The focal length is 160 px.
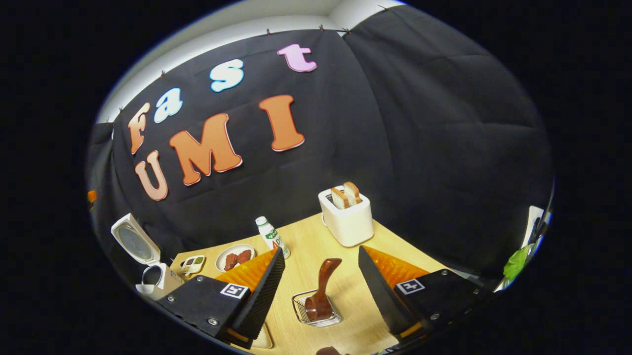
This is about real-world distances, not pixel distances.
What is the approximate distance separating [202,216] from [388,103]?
1.26 metres

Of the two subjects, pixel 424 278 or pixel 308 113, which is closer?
pixel 424 278

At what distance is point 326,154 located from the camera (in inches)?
32.46

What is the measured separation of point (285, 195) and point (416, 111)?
0.84 metres

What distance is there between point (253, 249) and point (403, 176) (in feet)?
2.81

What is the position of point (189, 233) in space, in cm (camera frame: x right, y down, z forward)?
(-81.1, 38.0, 70.9)

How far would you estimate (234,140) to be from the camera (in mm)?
671

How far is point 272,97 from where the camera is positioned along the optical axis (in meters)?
0.67

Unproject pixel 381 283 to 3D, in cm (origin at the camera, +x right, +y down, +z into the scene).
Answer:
(4.2, 7.5, 7.5)

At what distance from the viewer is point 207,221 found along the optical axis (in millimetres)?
723

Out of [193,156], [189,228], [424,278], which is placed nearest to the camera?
[424,278]

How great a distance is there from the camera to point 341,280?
0.35m

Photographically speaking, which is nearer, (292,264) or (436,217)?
(292,264)

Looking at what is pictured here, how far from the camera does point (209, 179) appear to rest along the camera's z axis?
67.3 centimetres

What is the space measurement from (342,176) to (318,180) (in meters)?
0.14

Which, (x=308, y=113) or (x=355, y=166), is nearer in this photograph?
(x=308, y=113)

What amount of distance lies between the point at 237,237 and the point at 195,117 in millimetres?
796

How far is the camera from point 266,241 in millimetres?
475

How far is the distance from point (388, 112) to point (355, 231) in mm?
725

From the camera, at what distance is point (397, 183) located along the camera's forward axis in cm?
84.6

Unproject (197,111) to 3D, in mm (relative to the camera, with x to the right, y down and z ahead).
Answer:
(-604, -398, 557)

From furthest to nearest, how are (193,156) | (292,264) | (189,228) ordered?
(189,228) → (193,156) → (292,264)

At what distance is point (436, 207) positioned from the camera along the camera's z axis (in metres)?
0.64
